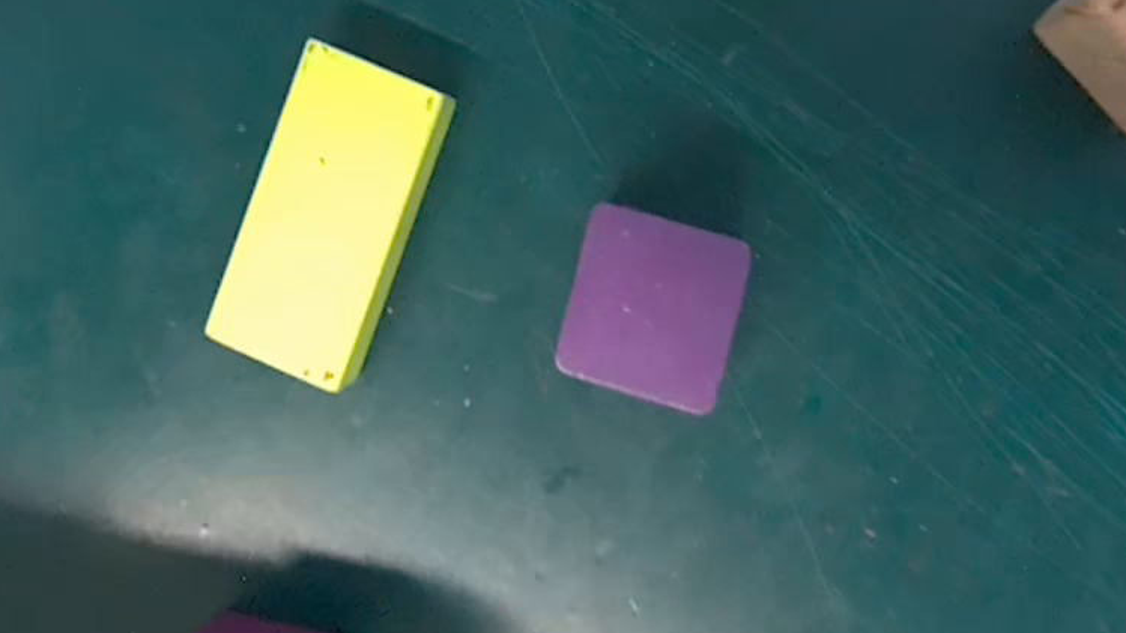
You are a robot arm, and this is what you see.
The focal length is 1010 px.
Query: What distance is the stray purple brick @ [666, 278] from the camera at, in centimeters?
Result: Looks like 18.0 cm.
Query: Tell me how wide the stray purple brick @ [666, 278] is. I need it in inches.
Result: The stray purple brick @ [666, 278]: about 1.2 in.
